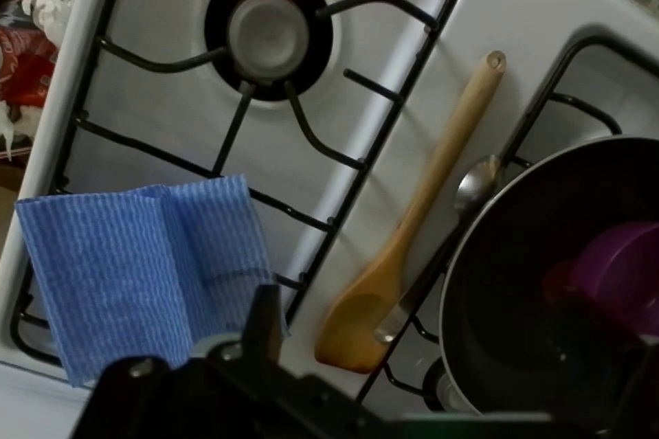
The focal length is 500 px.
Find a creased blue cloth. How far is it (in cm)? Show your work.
Pixel: (126, 274)
Endpoints: (41, 297), (265, 244)
Size in pixels = sqrt((265 - 41)**2 + (297 - 244)**2) = 230 px
Physical size ~ 17.9 cm
Depth = focal length * physical size / size in pixels = 500 * 17.9 / 230 = 38.9 cm
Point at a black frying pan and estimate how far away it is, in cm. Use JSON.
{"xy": [511, 303], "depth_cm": 45.4}
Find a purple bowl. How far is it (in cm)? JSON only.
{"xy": [655, 282], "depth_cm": 44.3}
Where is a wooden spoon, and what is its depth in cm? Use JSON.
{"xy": [387, 272], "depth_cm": 44.5}
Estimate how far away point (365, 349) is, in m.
0.48
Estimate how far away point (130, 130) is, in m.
0.40
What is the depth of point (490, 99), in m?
0.40
